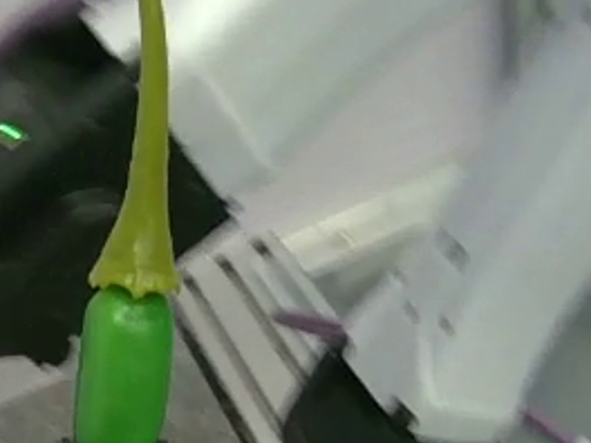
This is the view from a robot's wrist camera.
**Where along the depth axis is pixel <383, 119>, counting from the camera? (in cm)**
around 73.9cm

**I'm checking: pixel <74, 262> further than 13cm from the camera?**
yes

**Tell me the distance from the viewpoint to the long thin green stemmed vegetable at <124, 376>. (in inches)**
around 5.0in

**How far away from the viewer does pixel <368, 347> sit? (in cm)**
around 40.3cm

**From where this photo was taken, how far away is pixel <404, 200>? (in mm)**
around 750mm

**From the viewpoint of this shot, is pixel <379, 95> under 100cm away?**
yes

